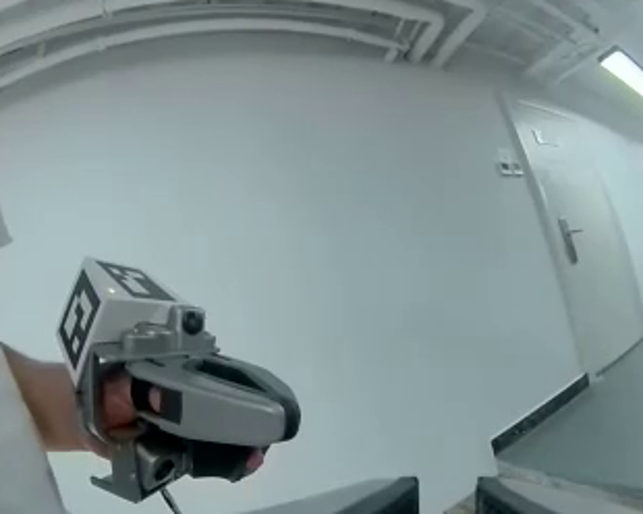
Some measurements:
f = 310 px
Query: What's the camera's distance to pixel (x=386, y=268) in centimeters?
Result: It's about 135 centimetres away.
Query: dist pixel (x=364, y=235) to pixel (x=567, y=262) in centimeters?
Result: Straight line: 138 centimetres.
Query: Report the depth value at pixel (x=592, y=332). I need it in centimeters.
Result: The depth is 147 centimetres.
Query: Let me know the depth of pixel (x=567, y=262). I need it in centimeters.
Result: 160 centimetres from the camera.
